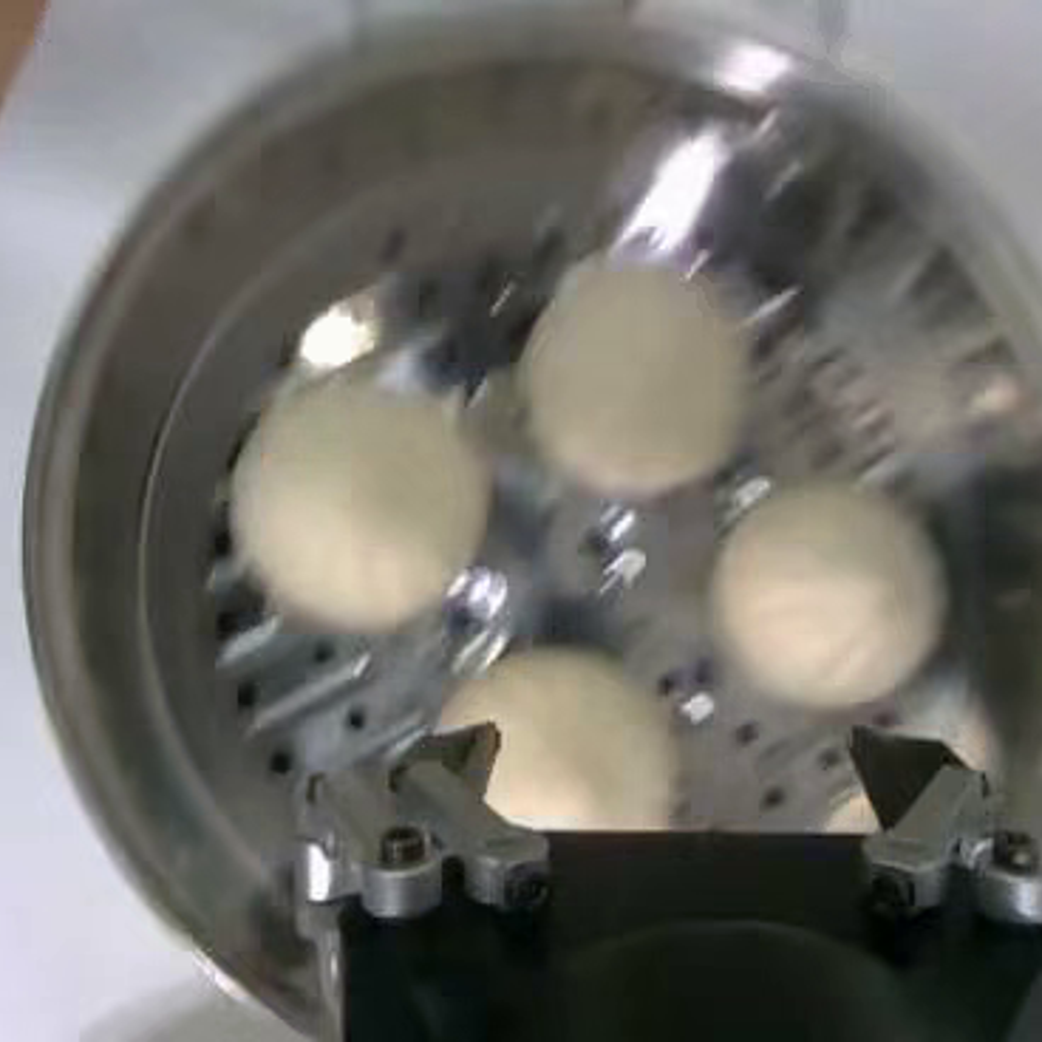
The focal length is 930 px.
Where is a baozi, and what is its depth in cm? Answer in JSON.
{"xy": [638, 375], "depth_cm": 29.4}
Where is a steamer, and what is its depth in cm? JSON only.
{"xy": [114, 508], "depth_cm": 24.9}
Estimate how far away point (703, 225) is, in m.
0.32
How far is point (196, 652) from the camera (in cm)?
27.4
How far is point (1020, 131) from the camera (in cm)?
57.1
